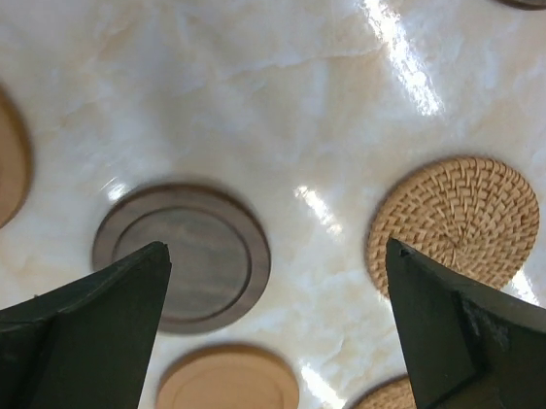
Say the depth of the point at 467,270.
Maybe 21.8 cm.

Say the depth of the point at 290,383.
Maybe 23.5 cm.

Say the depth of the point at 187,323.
Maybe 21.1 cm.

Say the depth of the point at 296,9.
Maybe 15.8 cm.

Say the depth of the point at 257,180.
Maybe 18.6 cm.

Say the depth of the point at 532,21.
Maybe 17.1 cm.

